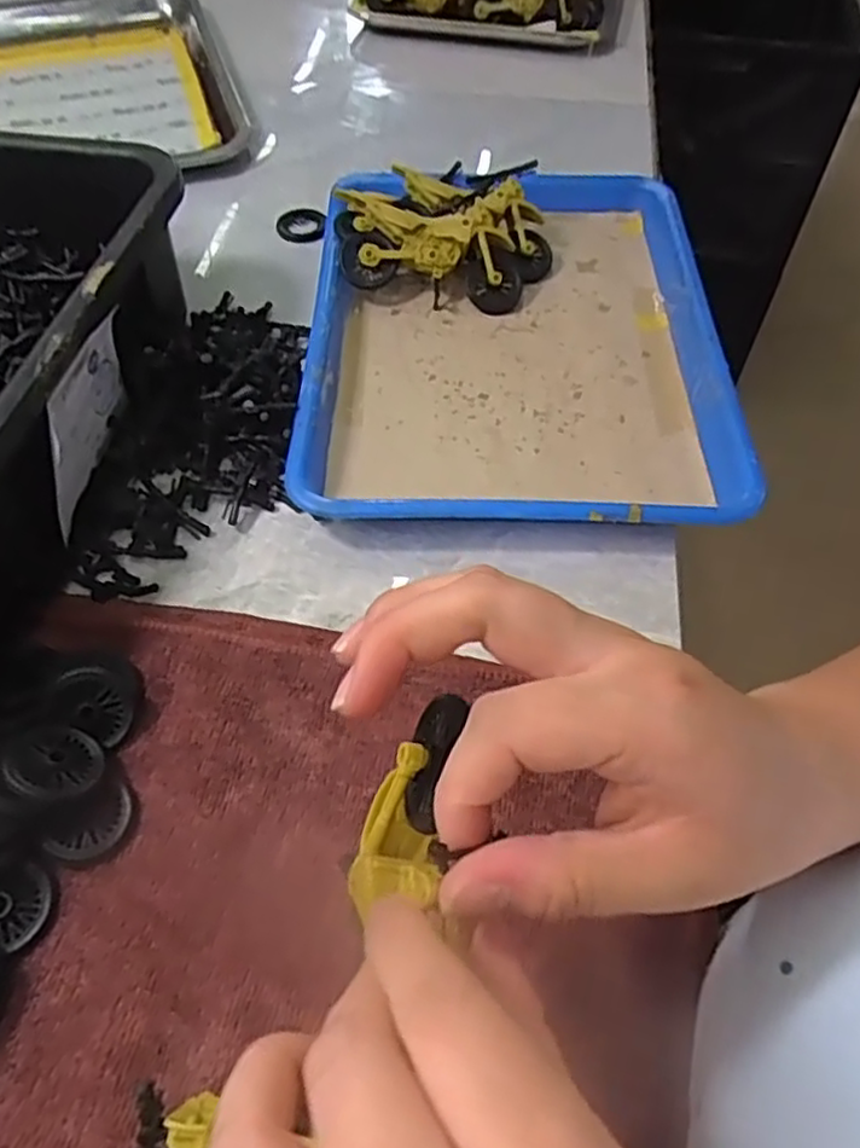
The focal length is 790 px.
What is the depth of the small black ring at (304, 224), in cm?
59.1
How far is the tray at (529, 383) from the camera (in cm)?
50.2
